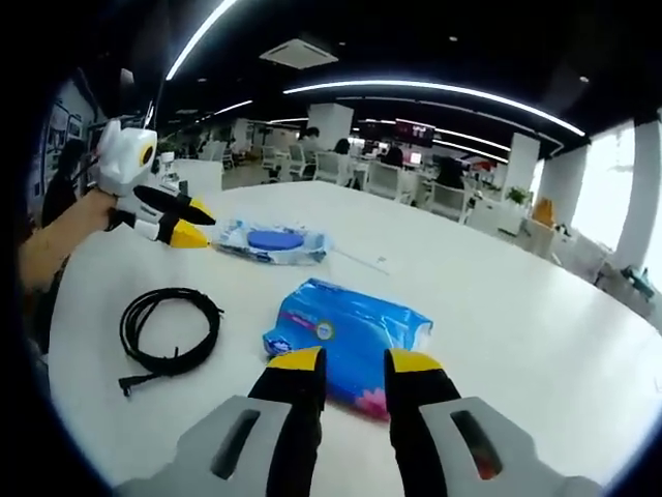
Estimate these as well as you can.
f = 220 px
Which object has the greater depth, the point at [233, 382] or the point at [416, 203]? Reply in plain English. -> For the point at [233, 382] versus the point at [416, 203], the deeper object is the point at [416, 203].
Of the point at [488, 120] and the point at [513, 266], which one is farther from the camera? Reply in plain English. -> Checking the point at [513, 266] against the point at [488, 120], the farther from the camera turns out to be the point at [488, 120].
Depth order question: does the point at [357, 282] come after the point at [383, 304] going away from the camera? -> Yes
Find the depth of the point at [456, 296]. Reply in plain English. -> The photo places the point at [456, 296] at a depth of 0.339 m.
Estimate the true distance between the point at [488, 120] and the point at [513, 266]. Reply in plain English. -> Going straight from the point at [488, 120] to the point at [513, 266] covers 5.634 m.
